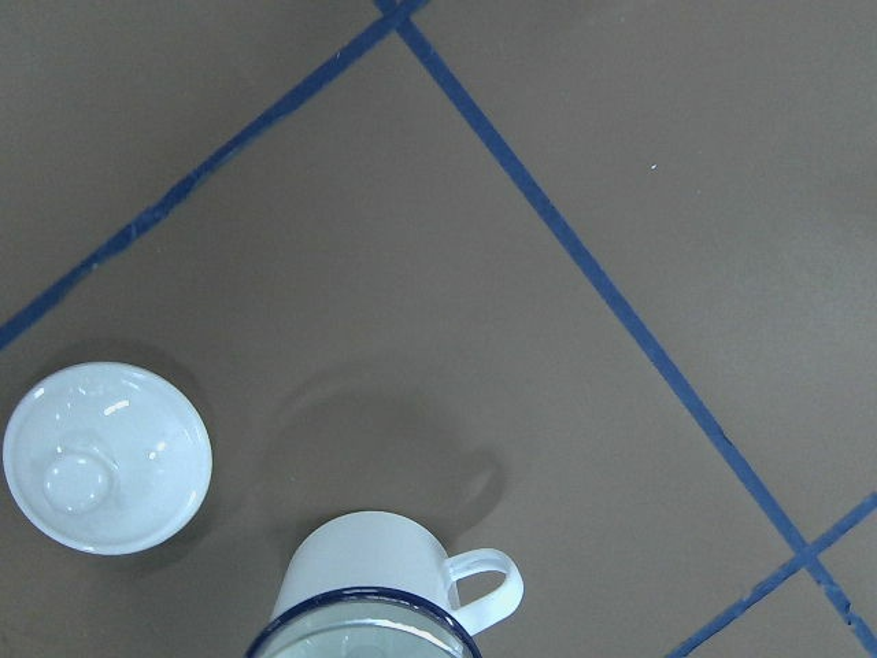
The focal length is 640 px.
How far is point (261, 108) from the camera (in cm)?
33.2
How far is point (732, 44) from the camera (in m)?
0.342
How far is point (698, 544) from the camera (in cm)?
38.1
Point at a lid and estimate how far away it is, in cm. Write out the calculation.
Location: (361, 623)
Opposite edges: (272, 623), (458, 623)
Apparent size = 458 - 272 = 186 px
True size ≈ 8.1 cm
Distance = focal length · true size / apparent size = 640 · 8.1 / 186 = 27.9 cm
